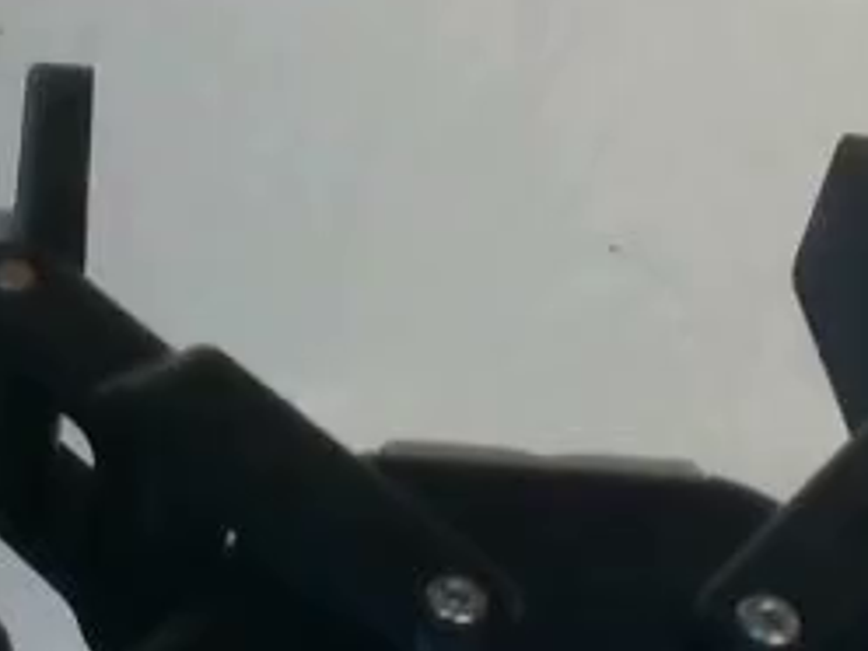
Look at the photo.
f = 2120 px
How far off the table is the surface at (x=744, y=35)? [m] 0.000
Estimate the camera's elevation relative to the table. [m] 0.495
